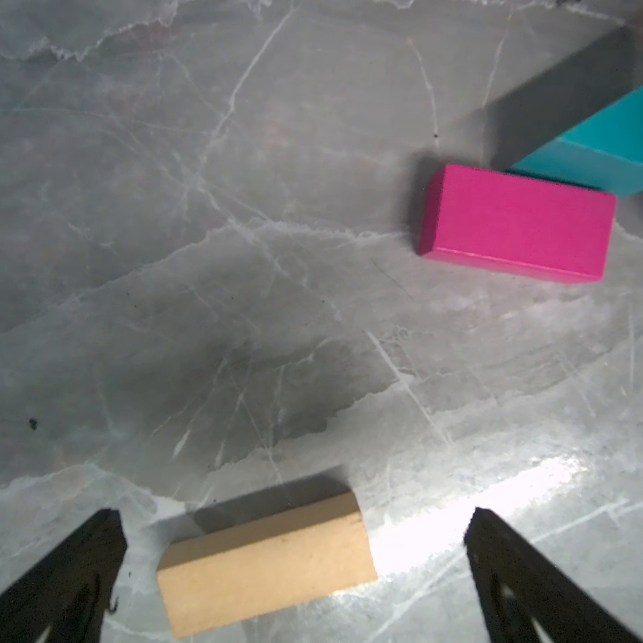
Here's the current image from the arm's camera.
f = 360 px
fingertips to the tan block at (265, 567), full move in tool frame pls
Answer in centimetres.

left 1.4 cm, down 4.2 cm, forward 1.5 cm

